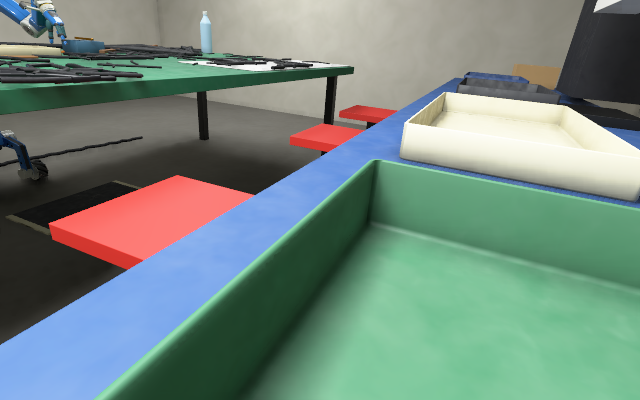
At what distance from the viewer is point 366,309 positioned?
23.1 cm

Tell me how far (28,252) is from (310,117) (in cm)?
359.3

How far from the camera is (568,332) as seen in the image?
0.225 meters

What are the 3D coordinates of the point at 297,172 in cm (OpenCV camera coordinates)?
(-3.1, -3.7, 48.0)

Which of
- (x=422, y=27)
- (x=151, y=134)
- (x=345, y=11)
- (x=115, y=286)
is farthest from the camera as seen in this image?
(x=345, y=11)

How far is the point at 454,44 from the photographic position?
3739mm

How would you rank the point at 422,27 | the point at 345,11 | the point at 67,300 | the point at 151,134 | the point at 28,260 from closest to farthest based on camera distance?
the point at 67,300
the point at 28,260
the point at 151,134
the point at 422,27
the point at 345,11

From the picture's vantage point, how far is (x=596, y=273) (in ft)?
0.913

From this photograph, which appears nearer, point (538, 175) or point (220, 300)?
point (220, 300)

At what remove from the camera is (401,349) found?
20.2 cm

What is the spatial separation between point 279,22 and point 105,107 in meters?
2.359

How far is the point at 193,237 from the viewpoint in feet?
1.006

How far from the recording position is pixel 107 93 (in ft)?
3.033

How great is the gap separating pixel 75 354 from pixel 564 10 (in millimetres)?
4335

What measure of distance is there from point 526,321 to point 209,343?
0.670 feet

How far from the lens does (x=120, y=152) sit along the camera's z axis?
275.1 cm

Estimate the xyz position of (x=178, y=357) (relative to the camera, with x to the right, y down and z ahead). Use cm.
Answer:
(-4.7, 5.3, 11.8)

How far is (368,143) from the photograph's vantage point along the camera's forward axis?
0.657 m

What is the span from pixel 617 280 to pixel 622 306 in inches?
1.08

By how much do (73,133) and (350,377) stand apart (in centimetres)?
374.7

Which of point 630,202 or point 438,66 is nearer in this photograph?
point 630,202

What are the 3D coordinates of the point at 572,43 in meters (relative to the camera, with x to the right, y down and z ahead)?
(1.293, -0.801, 1.809)
